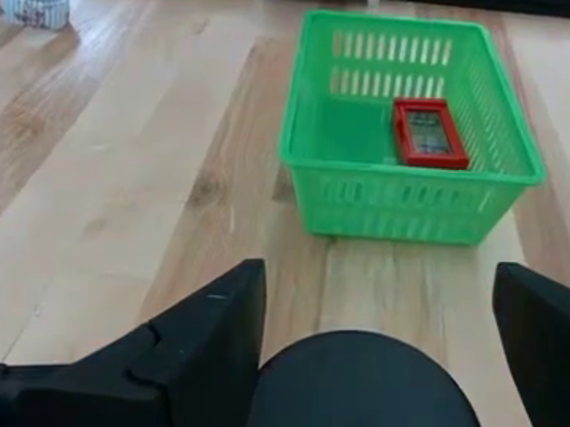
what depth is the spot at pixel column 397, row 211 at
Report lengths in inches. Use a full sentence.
Relative to the camera, the spot at pixel column 397, row 211 sits at a depth of 9.4in.
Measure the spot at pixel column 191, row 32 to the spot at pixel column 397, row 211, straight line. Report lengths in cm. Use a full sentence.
The 3D distance between the spot at pixel column 191, row 32 and the spot at pixel column 397, row 211 comes to 26.2cm.
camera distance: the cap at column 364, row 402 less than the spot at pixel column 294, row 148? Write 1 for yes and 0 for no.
1
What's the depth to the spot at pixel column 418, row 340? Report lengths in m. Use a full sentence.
Relative to the camera, the spot at pixel column 418, row 340 sits at a depth of 0.217m.
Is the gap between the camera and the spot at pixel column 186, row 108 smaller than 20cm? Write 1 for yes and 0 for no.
0
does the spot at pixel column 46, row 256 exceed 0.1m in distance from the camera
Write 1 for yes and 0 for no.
1
